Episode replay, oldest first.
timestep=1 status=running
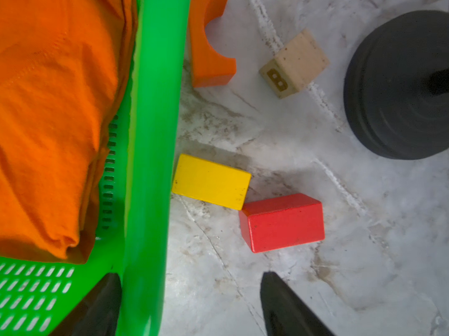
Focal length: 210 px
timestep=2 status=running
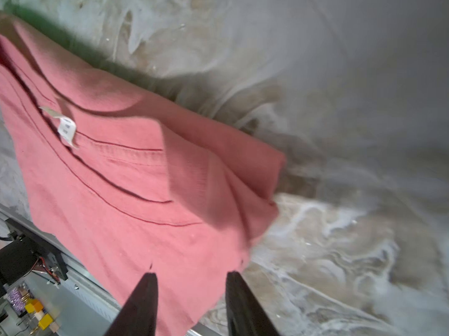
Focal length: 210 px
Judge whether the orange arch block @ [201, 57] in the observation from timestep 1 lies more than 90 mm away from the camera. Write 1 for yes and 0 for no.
1

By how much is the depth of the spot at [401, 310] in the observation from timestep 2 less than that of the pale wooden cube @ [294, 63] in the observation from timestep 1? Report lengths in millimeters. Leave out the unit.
29

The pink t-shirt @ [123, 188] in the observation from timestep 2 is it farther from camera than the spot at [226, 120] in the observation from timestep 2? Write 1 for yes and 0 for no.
1

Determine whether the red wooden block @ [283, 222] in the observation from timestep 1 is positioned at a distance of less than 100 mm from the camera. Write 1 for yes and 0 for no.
0

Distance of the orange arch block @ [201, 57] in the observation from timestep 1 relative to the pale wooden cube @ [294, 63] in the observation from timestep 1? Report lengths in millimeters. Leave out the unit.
65

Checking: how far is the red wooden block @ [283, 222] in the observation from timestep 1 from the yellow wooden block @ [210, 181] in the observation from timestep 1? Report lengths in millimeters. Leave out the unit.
61

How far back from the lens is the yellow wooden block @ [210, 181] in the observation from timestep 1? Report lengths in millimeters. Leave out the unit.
165

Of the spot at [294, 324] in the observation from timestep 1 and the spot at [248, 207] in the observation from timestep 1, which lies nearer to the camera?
spot at [294, 324] in the observation from timestep 1

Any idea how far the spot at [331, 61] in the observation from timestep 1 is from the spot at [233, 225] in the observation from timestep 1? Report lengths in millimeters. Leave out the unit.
154

